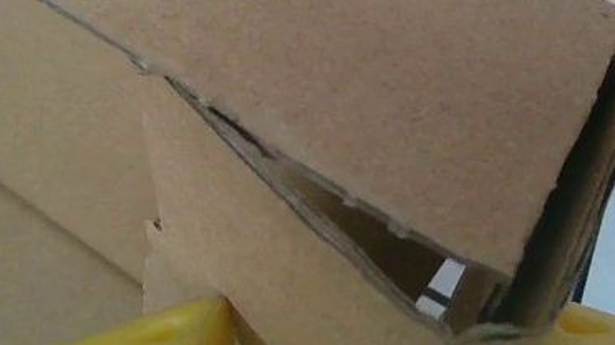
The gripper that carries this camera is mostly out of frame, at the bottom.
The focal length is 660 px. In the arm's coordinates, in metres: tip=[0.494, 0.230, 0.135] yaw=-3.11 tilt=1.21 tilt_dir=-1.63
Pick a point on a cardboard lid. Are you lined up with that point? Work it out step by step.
Cardboard lid: at (433, 87)
Going straight down, the gripper lands at: (363, 331)
Gap right in the picture ≈ -0.001 m
Gap up in the picture ≈ 0.009 m
Picture right, in the arm's axes = (cos(yaw), sin(yaw)) = (cos(-3.11), sin(-3.11)) = (-1.000, -0.032)
Picture up, in the arm's axes = (-sin(yaw), cos(yaw)) = (0.032, -1.000)
Move = gap right * picture right + gap up * picture up = -0.001 * (-1.000, -0.032) + 0.009 * (0.032, -1.000) = (0.001, -0.009) m
Goal = tip + move = (0.494, 0.230) + (0.001, -0.009) = (0.495, 0.221) m
Length of the move = sqrt(0.001^2 + (-0.009)^2) = 0.009 m
Lined up (within 0.02 m)? 0.009 < 0.02, so yes
